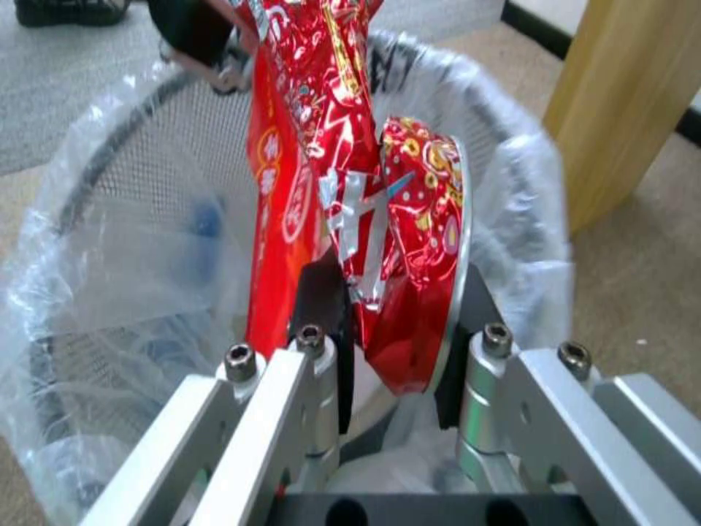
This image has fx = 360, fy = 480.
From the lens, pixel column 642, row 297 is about 61.6 cm away.
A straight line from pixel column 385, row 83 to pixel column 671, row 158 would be 92.2 cm long.
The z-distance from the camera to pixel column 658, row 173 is 78.2 cm.
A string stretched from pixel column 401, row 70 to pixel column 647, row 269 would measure 67.2 cm.
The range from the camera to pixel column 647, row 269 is 64.5 cm.
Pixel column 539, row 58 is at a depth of 104.1 cm.
